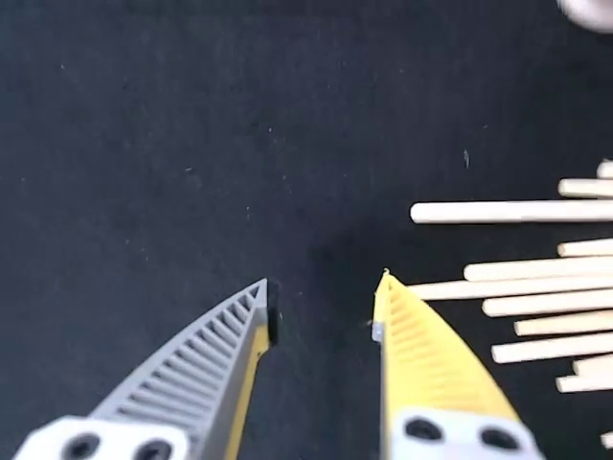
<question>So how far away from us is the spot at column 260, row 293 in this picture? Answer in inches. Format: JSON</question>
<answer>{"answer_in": 4.6}</answer>
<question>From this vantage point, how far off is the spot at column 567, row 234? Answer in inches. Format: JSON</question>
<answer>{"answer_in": 5.5}</answer>
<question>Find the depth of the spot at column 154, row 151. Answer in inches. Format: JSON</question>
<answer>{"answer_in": 6.0}</answer>
